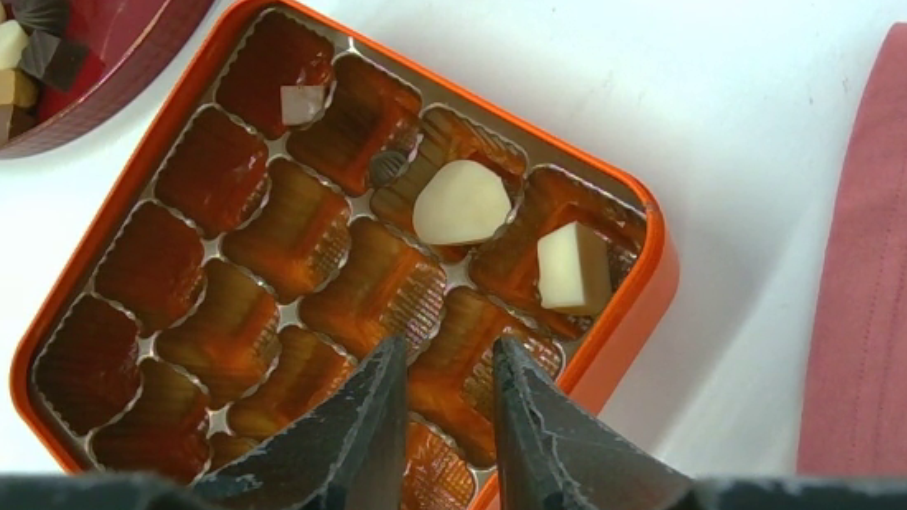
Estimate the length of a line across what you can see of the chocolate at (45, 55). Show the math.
Actual size ≈ 2.7 cm
Edges: (27, 46), (77, 71)
Size in pixels = √((77 - 27)² + (71 - 46)²) = 56 px
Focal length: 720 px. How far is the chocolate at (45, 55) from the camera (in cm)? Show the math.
Distance = focal length × actual size / size in pixels = 720 × 2.7 / 56 = 34.7 cm
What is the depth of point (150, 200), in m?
0.27
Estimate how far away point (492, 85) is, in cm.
28.2
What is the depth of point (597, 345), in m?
0.19
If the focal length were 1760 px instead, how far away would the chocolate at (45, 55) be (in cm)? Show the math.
Distance = focal length × actual size / size in pixels = 1760 × 2.7 / 56 = 84.9 cm
